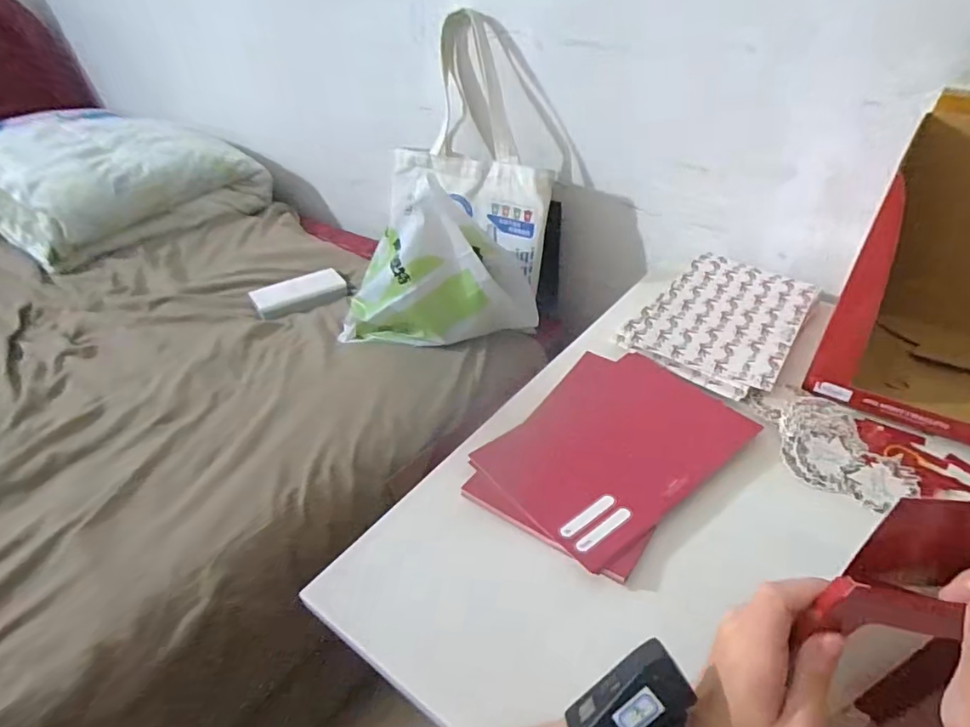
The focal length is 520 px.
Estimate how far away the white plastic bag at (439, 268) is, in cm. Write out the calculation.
Endpoints: (343, 321), (538, 321)
Physical size ≈ 31.4 cm
Apparent size = 538 − 343 = 195 px
Distance = focal length × physical size / apparent size = 520 × 31.4 / 195 = 83.7 cm
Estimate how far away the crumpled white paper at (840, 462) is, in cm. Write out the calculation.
Endpoints: (786, 404), (889, 510)
Physical size ≈ 15.3 cm
Apparent size = √((889 − 786)² + (510 − 404)²) = 148 px
Distance = focal length × physical size / apparent size = 520 × 15.3 / 148 = 53.8 cm
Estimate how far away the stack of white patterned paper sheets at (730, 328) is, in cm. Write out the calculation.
Endpoints: (630, 319), (773, 388)
Physical size ≈ 21.3 cm
Apparent size = √((773 − 630)² + (388 − 319)²) = 159 px
Distance = focal length × physical size / apparent size = 520 × 21.3 / 159 = 69.7 cm
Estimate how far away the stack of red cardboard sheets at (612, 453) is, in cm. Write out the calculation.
Endpoints: (676, 374), (531, 535)
Physical size ≈ 22.6 cm
Apparent size = √((676 − 531)² + (535 − 374)²) = 217 px
Distance = focal length × physical size / apparent size = 520 × 22.6 / 217 = 54.2 cm
